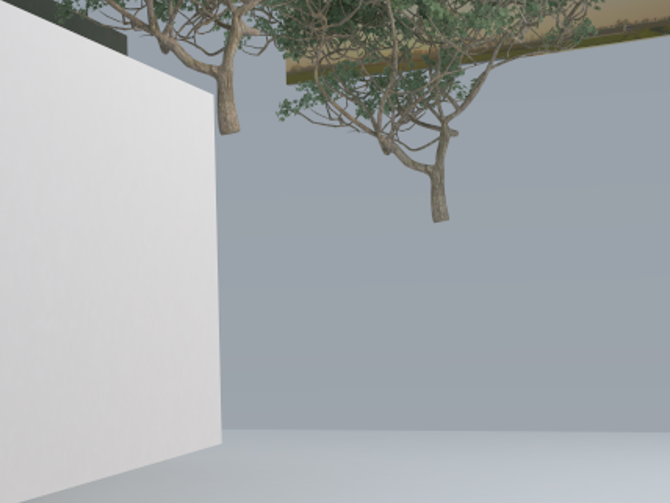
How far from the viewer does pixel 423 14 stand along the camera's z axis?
18293mm

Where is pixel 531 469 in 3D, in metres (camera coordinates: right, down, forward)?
(1.83, 2.05, 13.26)

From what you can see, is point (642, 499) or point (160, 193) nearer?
point (160, 193)

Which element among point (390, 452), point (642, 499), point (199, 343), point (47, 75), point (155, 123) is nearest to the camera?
point (47, 75)

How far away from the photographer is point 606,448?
15134 millimetres

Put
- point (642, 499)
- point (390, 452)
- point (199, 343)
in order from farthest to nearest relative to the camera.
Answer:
1. point (390, 452)
2. point (642, 499)
3. point (199, 343)

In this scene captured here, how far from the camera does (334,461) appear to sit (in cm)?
1414

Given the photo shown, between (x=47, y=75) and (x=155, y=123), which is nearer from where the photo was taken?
(x=47, y=75)

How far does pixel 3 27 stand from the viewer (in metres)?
6.40

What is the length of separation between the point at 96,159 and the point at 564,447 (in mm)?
9187

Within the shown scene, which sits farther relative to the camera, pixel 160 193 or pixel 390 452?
pixel 390 452

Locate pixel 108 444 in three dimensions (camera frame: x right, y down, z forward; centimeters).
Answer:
(-123, 105, 741)

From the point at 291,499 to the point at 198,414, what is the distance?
2647 millimetres

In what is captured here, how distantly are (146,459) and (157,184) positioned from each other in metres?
1.65

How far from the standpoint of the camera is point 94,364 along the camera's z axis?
286 inches

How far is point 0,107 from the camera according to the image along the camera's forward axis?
634 cm

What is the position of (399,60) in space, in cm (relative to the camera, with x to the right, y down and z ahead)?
(88, -264, 1960)

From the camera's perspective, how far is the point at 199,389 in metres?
8.88

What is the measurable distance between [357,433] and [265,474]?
178 inches

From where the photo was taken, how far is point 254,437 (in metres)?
17.0

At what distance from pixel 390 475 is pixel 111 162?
609 centimetres

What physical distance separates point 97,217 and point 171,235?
44.7 inches

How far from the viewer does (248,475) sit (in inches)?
510
